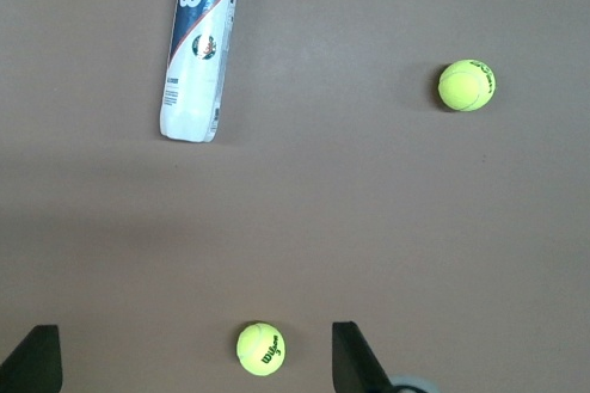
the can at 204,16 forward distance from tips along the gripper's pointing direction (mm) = 409
